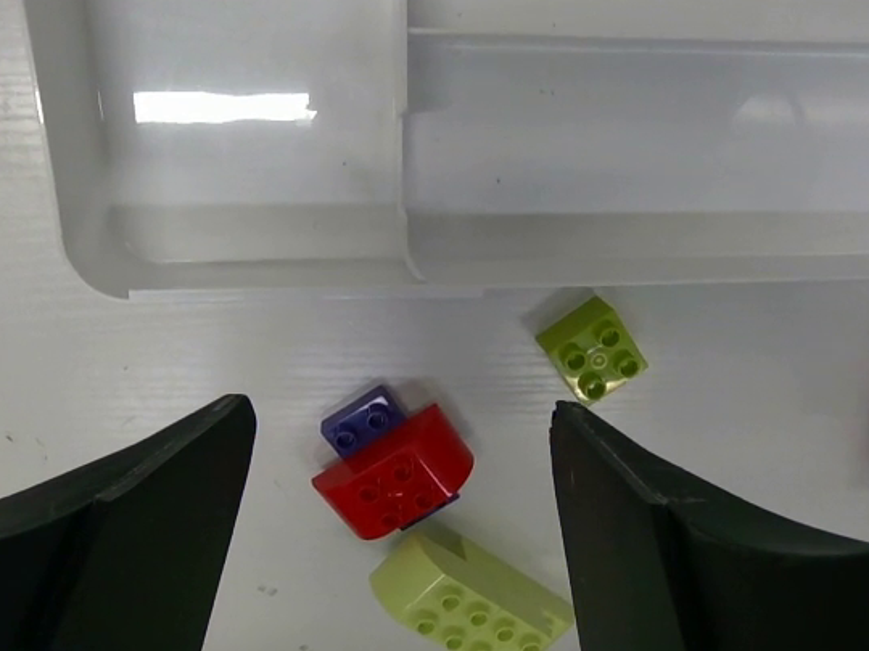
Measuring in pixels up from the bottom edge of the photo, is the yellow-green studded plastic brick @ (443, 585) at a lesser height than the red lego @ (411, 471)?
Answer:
Yes.
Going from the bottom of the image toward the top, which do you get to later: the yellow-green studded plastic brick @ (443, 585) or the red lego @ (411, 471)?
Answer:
The red lego.
